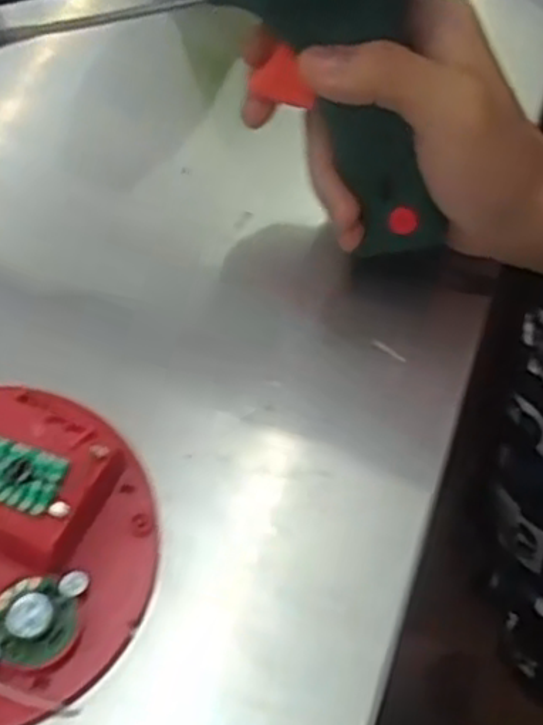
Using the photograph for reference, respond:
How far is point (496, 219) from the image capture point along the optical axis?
35.7 centimetres

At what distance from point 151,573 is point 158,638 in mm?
22

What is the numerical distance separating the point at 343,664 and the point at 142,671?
0.07m

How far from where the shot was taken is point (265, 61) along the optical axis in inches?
13.89

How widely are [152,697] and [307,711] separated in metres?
0.05

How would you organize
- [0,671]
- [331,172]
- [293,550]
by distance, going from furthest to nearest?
[331,172], [293,550], [0,671]

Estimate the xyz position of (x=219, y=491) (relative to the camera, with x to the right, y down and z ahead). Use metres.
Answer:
(-0.019, 0.046, 0.340)

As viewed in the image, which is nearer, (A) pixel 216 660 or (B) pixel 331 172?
(A) pixel 216 660

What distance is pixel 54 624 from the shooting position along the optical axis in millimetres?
303

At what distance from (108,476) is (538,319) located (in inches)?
13.84

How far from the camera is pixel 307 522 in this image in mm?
338

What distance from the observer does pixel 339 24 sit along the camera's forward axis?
1.072ft

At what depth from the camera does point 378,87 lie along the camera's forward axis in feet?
1.05

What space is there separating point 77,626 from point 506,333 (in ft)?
1.27

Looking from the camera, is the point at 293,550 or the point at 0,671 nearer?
the point at 0,671

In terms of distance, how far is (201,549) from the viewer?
328 millimetres

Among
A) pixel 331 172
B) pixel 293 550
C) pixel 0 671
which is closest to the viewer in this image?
pixel 0 671

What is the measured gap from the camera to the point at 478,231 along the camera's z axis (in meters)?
0.37

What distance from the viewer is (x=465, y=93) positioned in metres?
0.32

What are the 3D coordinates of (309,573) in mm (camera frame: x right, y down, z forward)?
(13, 73, 327)

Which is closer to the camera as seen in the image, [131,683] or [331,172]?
[131,683]

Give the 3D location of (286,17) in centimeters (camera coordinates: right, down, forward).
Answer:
(0.5, -12.3, 32.9)

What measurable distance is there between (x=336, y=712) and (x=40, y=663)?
0.313ft
